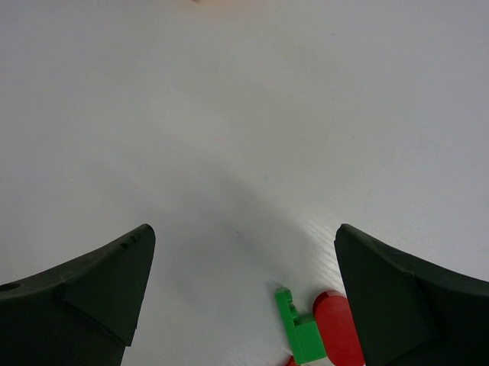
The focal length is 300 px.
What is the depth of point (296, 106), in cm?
33.7
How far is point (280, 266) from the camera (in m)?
0.308
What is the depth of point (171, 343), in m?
0.308
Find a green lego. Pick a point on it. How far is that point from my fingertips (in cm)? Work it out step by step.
Where the fingertips would meet: at (244, 232), depth ~ 14.9 cm
Green lego: at (301, 328), depth ~ 26.7 cm
Forward = object depth - fingertip depth = 26.7 - 14.9 = 11.8 cm
Right of the fingertips ~ 4.9 cm
Down from the fingertips ~ 10.5 cm
Straight-line distance = sqrt(forward**2 + right**2 + down**2) = sqrt(11.8**2 + 4.9**2 + 10.5**2) = 16.5 cm
